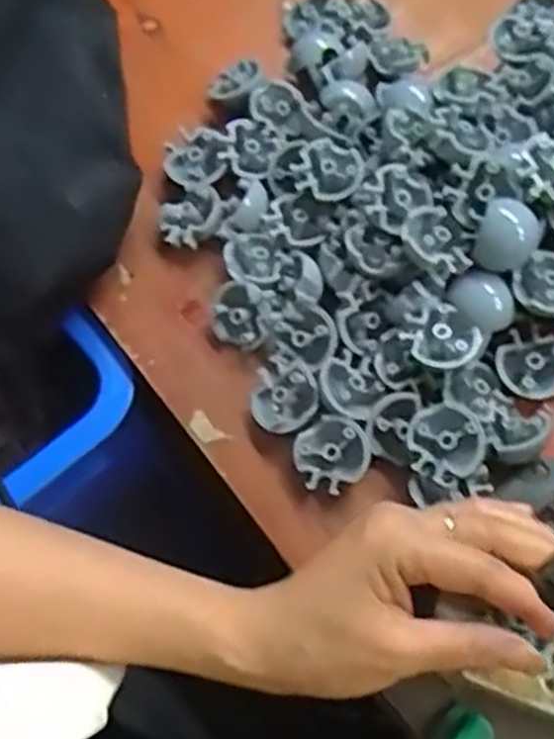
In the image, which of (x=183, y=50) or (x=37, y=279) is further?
(x=183, y=50)

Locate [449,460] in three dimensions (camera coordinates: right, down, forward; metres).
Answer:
(0.085, 0.045, 0.385)

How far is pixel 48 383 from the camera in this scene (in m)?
0.607

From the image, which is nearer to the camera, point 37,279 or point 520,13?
point 37,279

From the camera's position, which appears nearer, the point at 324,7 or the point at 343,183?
the point at 343,183

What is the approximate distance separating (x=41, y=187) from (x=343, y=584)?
255 mm

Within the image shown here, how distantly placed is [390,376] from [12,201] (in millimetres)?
216

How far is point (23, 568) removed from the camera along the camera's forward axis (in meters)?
0.330

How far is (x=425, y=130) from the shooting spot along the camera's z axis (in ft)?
1.414

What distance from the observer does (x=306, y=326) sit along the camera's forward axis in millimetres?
419

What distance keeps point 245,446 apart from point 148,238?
0.144 meters

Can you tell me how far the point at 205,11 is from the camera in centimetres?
55.1

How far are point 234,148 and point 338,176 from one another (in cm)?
6.9

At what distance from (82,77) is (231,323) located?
0.154 metres

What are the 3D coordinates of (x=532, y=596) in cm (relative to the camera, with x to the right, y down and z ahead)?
(9.9, 8.7, 29.9)

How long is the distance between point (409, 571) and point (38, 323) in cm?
23.7

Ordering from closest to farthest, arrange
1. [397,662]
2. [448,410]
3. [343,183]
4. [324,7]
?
[397,662]
[448,410]
[343,183]
[324,7]

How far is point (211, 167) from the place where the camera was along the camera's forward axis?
469 mm

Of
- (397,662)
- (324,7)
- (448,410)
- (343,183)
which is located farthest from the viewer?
(324,7)

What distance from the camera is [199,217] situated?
1.474ft

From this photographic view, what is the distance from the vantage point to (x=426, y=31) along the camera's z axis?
1.794 feet

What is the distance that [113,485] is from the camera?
47.5 cm

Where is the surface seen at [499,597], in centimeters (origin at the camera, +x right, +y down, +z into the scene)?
(8.6, 8.8, 30.1)
